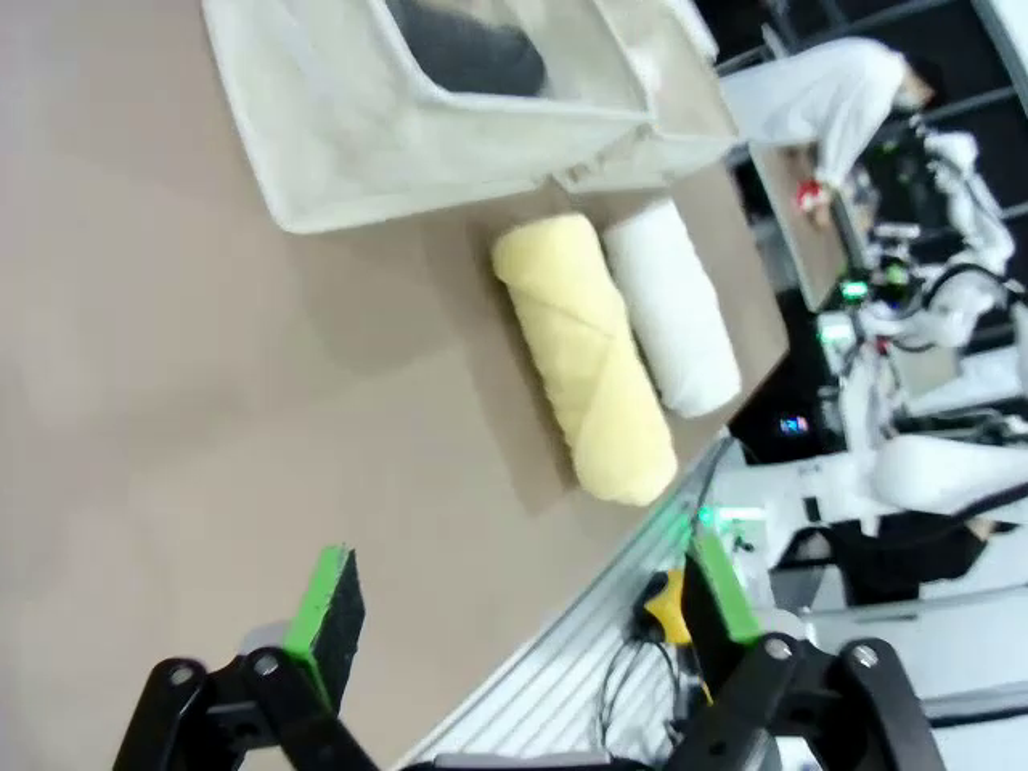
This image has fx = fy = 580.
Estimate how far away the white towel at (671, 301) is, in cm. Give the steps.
Actual size ≈ 20.3 cm
Edge pixels: (636, 214), (714, 410)
Size in the image = sqrt((714 - 636)^2 + (410 - 214)^2) = 211 px
Distance = focal length * actual size / size in the image = 580 * 20.3 / 211 = 55.8 cm
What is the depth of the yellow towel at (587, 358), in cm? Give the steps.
Actual size ≈ 22.0 cm
Edge pixels: (534, 223), (644, 502)
Size in the image = sqrt((644 - 534)^2 + (502 - 223)^2) = 300 px
Distance = focal length * actual size / size in the image = 580 * 22.0 / 300 = 42.5 cm
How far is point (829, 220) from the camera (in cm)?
222.0
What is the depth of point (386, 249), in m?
0.375
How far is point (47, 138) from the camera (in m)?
0.216
